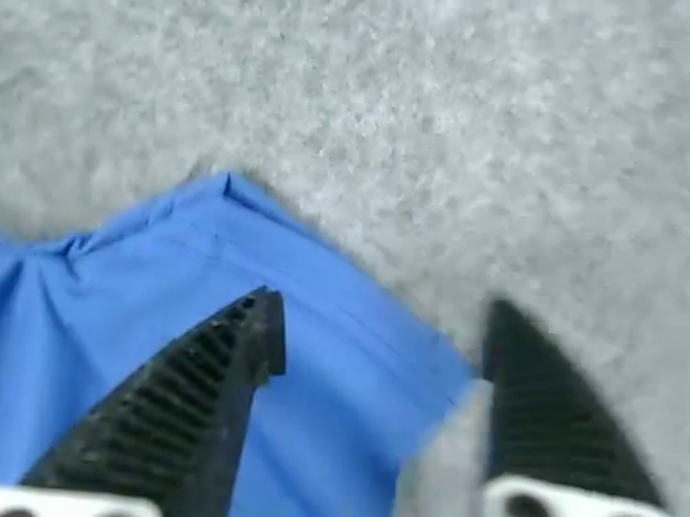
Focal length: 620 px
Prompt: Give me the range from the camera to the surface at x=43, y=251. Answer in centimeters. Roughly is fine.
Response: 17 cm

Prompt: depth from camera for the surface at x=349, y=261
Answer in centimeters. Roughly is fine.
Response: 18 cm

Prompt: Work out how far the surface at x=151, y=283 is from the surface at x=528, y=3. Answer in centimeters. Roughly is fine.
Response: 13 cm

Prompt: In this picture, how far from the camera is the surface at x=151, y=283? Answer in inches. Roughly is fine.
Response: 7 in

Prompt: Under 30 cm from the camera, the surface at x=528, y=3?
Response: yes

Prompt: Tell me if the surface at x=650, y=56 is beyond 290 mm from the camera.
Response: no

